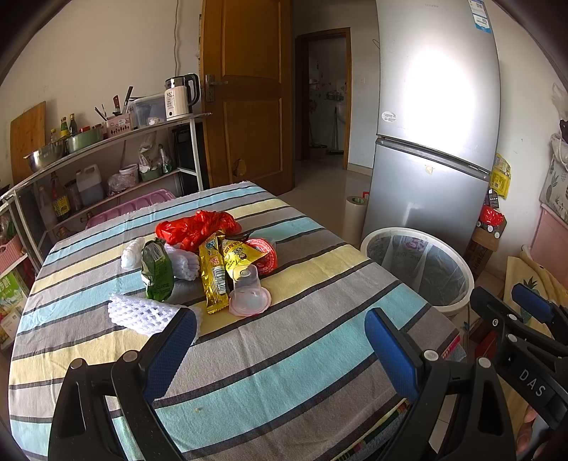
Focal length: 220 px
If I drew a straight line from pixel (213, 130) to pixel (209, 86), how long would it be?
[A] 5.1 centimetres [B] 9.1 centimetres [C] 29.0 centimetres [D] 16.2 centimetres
[C] 29.0 centimetres
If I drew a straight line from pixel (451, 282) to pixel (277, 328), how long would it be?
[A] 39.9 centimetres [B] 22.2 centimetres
[A] 39.9 centimetres
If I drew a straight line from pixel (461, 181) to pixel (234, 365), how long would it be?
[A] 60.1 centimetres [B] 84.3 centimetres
[B] 84.3 centimetres
